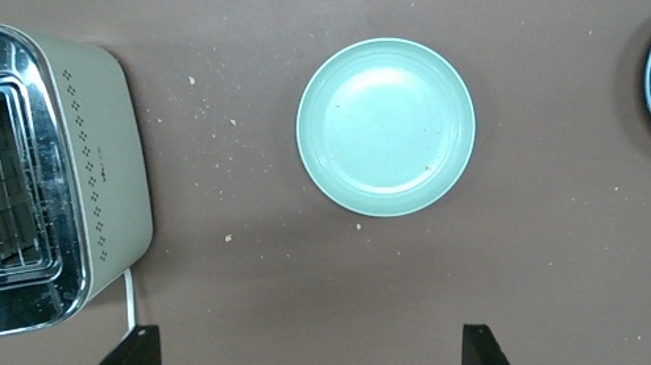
### Is the toaster at [32, 110] left or right of the robot hand?
left

### How far is the blue plate at [386, 123] from the end of the gripper fingers? A rough figure will do.
43 cm

### How far into the scene is the toaster at [32, 110], counting from the camera? A rough figure will do.
39 cm

### Find how much the toaster at [32, 110] is above or below the end effector axis, per the wrist camera. A rough figure will do.
up 7 cm

